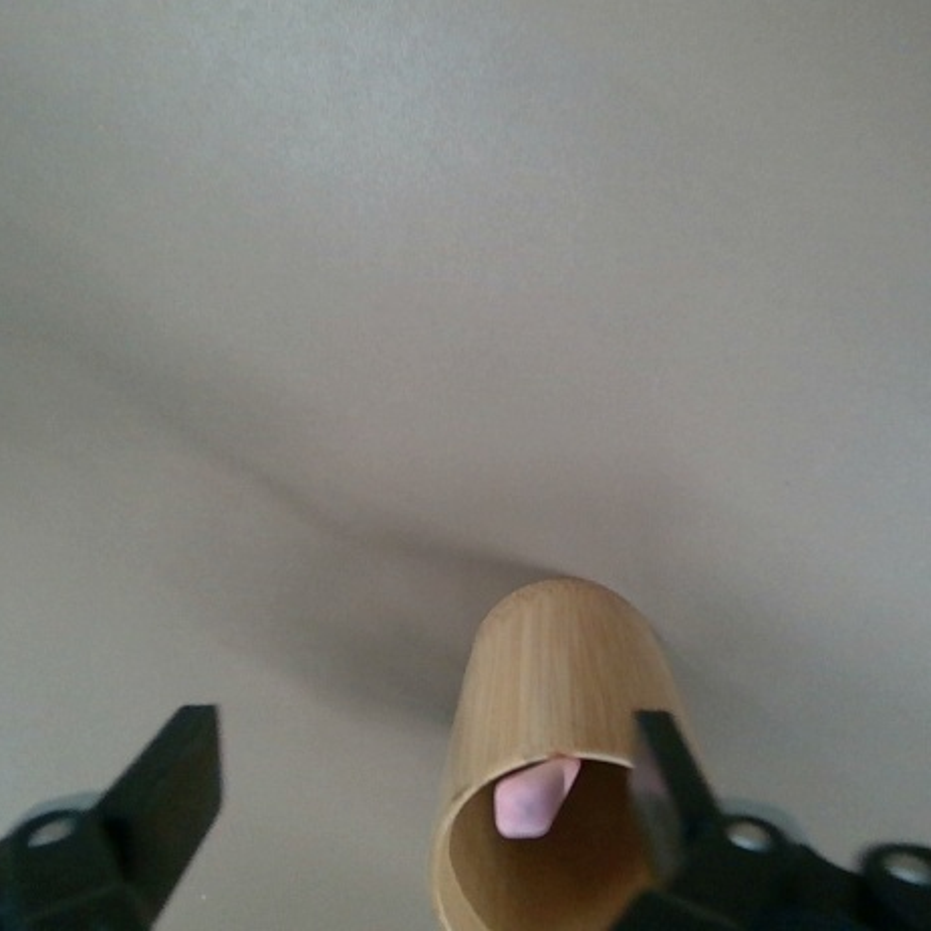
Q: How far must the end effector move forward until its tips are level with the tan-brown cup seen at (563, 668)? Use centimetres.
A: Estimated 7.5 centimetres.
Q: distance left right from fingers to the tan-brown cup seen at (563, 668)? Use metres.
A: Roughly 0.036 metres to the right.
